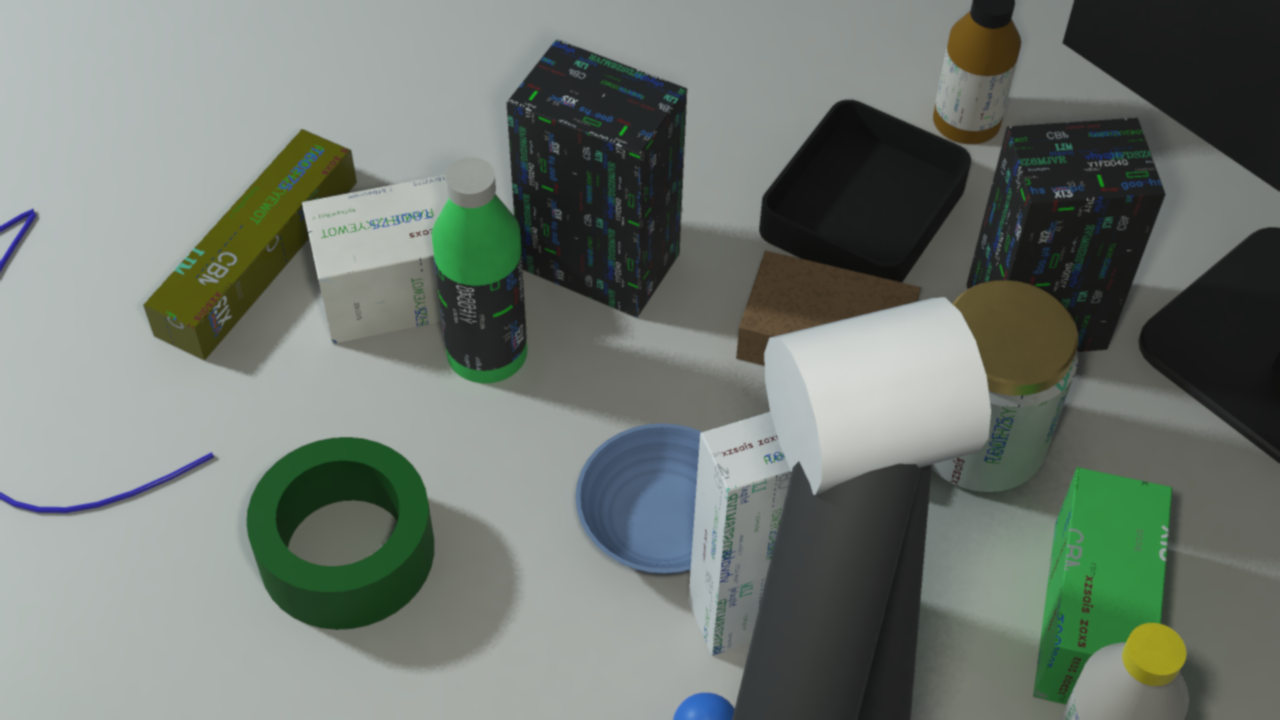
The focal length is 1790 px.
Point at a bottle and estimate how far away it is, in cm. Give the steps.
Location: (977, 73)
Opposite edges: (944, 62), (1012, 77)
Apparent size = √((1012 − 944)² + (77 − 62)²) = 70 px
True size ≈ 5.1 cm
Distance = focal length × true size / apparent size = 1790 × 5.1 / 70 = 130.4 cm
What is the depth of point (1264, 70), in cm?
111.9
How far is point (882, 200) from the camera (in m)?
1.319
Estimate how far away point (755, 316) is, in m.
1.210
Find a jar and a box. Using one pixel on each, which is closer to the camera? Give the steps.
Jar: pixel (1018, 380), depth ≈ 107.6 cm
Box: pixel (248, 246), depth ≈ 124.1 cm
Depths: 107.6 < 124.1
Closer to the camera: jar
